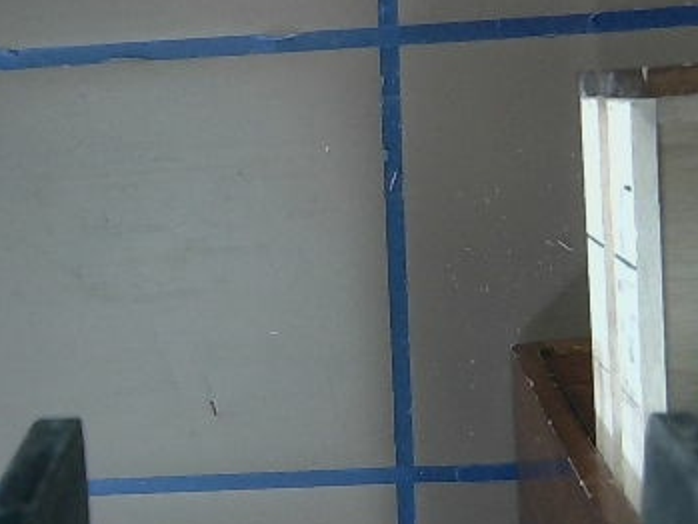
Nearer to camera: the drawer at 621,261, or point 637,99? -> point 637,99
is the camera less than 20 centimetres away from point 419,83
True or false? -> false
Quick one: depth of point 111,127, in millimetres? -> 471 millimetres
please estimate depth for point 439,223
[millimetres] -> 486 millimetres
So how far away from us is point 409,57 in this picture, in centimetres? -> 46.4 centimetres
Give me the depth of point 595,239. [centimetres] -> 36.0 centimetres
